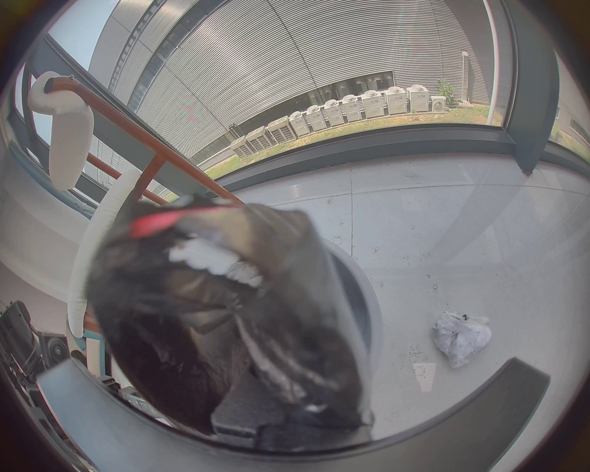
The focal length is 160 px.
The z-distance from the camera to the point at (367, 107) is 38.7 centimeters.
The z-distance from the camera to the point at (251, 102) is 43.4 centimeters.
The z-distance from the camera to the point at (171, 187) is 71.9 centimeters.
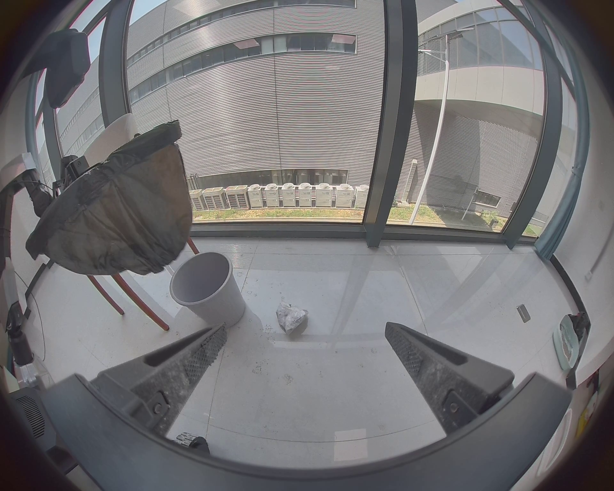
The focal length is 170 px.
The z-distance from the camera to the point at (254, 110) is 63.3 centimeters.
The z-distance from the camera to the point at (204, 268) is 59.1 centimeters.
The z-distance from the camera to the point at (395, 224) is 99.9 centimeters.
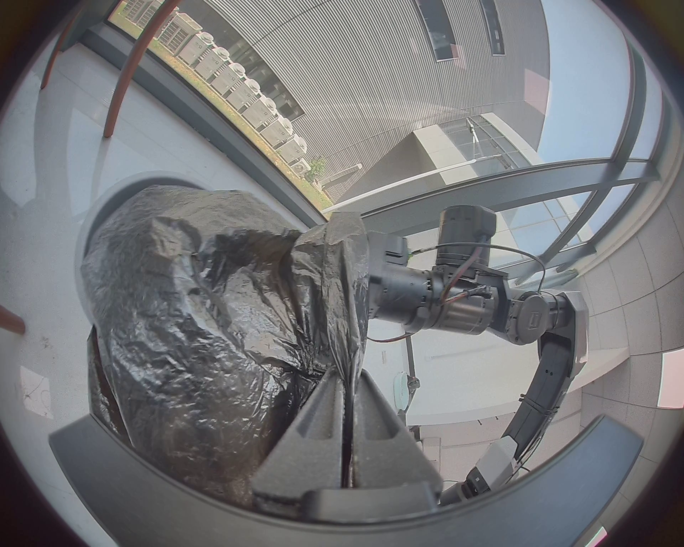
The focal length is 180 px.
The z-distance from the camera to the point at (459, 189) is 75.5 centimeters.
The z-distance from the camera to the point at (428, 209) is 80.3 centimeters.
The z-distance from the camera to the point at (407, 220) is 83.3 centimeters.
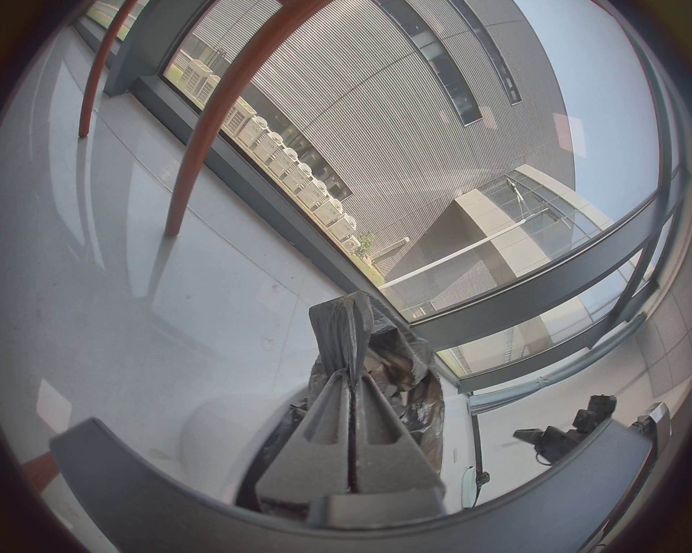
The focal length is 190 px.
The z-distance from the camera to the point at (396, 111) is 34.8 centimeters.
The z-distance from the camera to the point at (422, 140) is 39.6 centimeters.
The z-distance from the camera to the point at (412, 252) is 64.3 centimeters.
